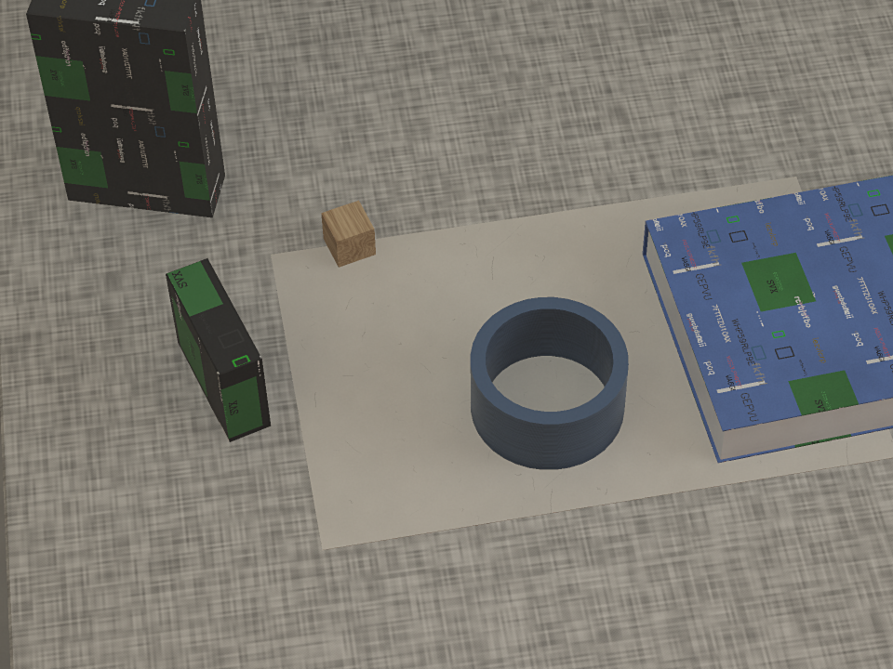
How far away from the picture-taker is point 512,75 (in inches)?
60.74

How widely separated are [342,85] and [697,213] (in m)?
0.27

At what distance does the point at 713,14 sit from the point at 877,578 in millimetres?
461

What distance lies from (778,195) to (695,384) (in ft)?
0.55

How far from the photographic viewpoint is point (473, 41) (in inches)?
61.53

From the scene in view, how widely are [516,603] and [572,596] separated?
0.106ft

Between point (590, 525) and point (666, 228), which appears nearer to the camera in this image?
point (590, 525)

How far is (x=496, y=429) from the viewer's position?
1.33 meters

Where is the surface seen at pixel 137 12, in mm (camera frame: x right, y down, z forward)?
(-184, -192, 1341)

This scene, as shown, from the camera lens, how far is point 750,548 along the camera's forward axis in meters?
1.31

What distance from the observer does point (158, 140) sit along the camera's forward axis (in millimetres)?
1416

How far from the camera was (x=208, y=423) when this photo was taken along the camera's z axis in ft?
4.50

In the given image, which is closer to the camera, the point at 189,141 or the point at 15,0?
the point at 189,141

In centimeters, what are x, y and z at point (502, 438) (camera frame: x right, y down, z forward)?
(3.3, 6.1, 133.6)

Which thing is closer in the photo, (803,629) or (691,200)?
(803,629)

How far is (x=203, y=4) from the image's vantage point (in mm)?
1588

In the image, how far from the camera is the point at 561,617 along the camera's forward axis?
128.7 centimetres

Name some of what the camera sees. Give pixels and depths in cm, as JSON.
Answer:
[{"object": "cube", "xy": [348, 233], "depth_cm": 142.6}]
